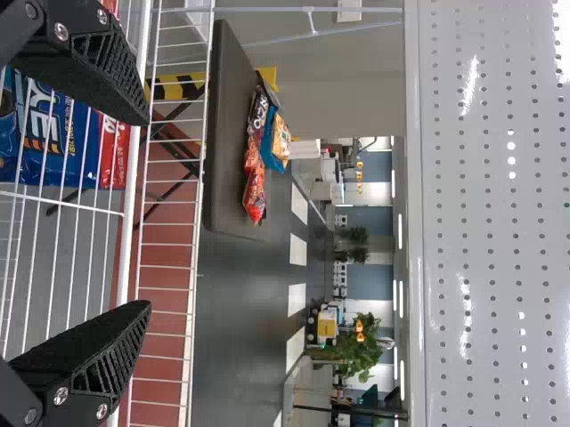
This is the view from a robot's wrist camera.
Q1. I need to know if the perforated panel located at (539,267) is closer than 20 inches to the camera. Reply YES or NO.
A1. YES.

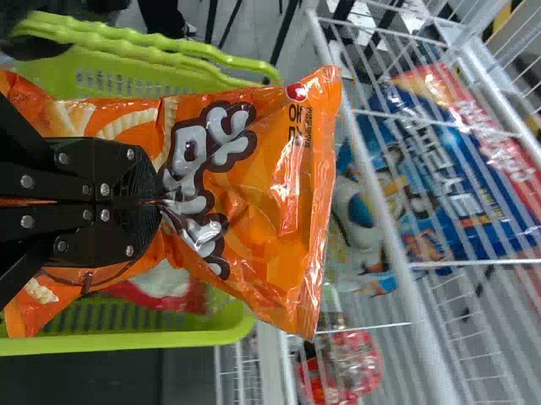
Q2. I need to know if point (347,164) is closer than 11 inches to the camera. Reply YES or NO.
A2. NO.

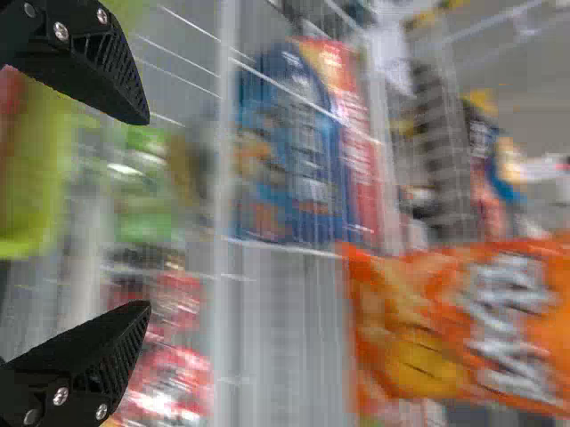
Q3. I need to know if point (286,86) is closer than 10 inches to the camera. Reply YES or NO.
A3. NO.

